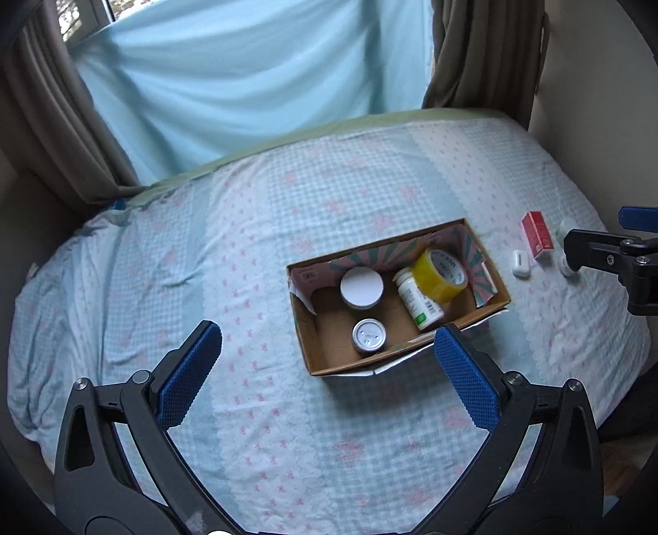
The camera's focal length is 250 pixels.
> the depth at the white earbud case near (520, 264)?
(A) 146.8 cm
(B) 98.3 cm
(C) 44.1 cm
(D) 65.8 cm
(C)
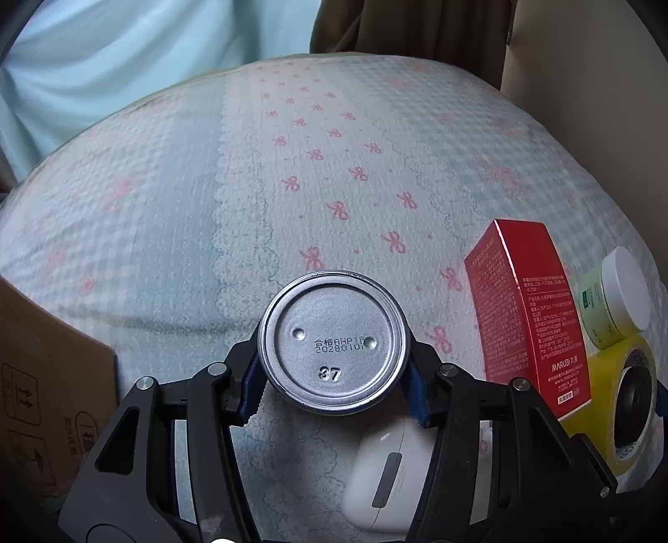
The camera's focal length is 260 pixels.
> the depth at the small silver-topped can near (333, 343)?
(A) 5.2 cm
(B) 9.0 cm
(B)
